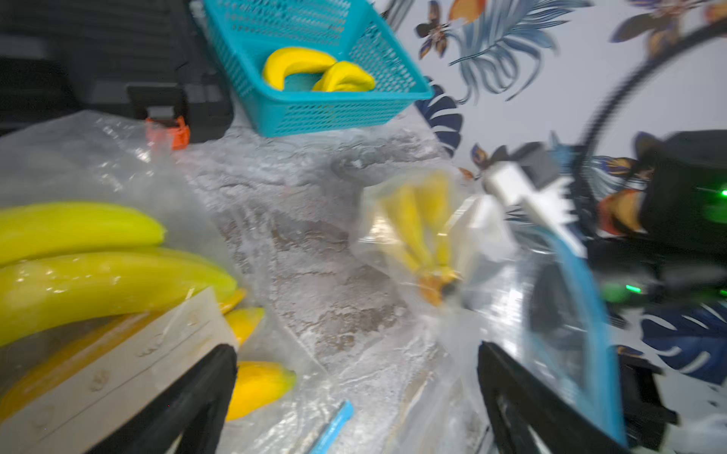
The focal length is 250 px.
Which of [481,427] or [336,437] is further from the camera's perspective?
[481,427]

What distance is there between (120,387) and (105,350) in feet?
0.073

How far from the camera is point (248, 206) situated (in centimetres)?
30.8

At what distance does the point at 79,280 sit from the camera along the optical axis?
14.3 cm

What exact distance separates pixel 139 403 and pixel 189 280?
0.067 metres

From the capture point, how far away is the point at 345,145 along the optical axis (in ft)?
1.469

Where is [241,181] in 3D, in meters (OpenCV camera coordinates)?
(-0.146, -0.039, 0.318)

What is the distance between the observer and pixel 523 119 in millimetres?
563

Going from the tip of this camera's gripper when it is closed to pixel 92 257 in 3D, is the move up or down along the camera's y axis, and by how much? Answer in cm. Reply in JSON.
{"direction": "up", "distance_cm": 2.7}

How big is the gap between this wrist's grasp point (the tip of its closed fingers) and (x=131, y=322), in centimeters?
15.3

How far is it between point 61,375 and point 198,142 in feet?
0.765

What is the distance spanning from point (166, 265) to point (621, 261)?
1.095 ft

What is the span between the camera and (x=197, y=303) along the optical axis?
175 millimetres

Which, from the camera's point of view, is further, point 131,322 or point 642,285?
point 642,285

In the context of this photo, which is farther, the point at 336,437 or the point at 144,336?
the point at 336,437

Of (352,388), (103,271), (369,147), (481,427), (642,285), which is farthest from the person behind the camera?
(369,147)

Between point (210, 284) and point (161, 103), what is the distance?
0.184 meters

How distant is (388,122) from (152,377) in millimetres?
522

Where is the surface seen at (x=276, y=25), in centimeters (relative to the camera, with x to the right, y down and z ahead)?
(-14.5, -31.5, 45.3)

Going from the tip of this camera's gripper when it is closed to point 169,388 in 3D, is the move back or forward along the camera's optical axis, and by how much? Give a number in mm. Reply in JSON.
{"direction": "back", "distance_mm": 23}

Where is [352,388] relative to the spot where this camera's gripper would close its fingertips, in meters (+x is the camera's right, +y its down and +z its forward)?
(-0.006, 0.126, 0.180)

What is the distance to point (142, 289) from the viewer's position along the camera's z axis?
0.157 meters

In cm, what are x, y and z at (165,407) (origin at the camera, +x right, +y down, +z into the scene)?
(-5.0, 4.7, 6.6)

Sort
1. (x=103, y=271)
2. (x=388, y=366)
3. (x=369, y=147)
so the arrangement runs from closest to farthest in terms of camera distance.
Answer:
1. (x=103, y=271)
2. (x=388, y=366)
3. (x=369, y=147)

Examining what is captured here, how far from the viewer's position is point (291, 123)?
0.352m

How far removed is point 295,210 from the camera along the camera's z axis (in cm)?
33.8

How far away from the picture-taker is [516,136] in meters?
0.583
